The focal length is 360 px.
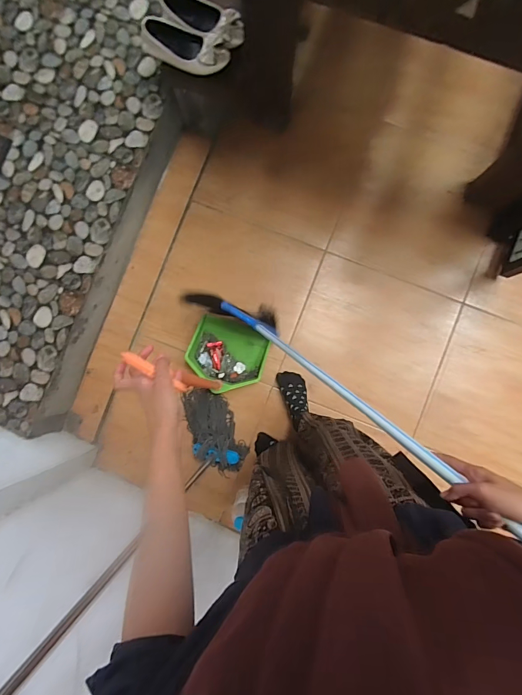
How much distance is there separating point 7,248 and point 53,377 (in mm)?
410

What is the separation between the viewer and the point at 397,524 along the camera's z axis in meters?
0.397

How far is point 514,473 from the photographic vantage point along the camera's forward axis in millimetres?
1219

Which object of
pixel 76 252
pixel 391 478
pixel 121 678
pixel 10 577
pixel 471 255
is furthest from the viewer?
pixel 471 255

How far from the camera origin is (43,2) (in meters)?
1.080

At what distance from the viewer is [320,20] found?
119.8 cm

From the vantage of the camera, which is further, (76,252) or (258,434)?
(258,434)

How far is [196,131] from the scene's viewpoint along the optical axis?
1.226m

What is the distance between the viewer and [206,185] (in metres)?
1.239

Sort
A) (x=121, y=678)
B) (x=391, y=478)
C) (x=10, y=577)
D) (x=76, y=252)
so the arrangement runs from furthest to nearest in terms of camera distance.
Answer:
(x=76, y=252) → (x=10, y=577) → (x=391, y=478) → (x=121, y=678)

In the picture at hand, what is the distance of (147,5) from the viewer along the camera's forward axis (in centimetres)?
106.2

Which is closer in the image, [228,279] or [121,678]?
[121,678]

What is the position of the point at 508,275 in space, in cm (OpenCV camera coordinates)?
(79.2, -23.0, 114.8)

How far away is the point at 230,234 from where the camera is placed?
1.254 m

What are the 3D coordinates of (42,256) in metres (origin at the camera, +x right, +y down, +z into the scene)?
(-0.646, -0.270, 1.062)

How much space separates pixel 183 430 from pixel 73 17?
1297 mm

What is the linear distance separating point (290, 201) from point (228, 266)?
12.46 inches

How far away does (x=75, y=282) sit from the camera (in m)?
1.061

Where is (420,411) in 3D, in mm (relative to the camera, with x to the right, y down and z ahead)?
(523, 211, 1176)

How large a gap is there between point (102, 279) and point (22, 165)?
1.324 feet

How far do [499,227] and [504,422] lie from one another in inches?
25.07

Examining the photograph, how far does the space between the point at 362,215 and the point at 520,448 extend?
0.957 m

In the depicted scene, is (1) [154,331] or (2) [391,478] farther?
(1) [154,331]
